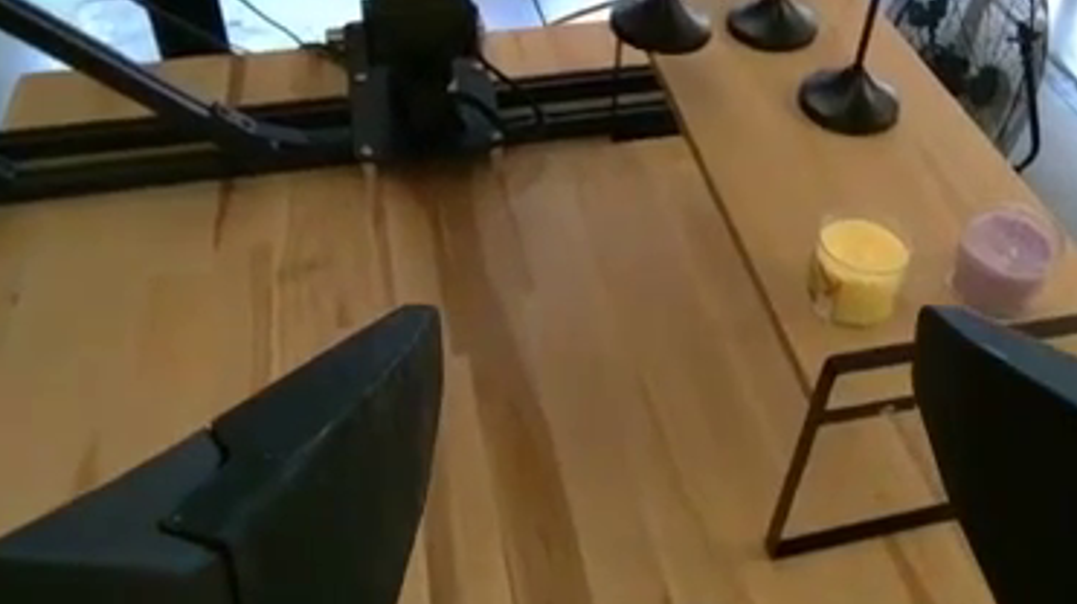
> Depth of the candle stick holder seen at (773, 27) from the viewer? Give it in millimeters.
Approx. 703 mm.
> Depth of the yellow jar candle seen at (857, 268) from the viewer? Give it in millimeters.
Approx. 487 mm.
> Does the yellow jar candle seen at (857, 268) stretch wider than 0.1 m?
No.
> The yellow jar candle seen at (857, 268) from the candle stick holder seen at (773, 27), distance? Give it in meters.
Approx. 0.269 m.
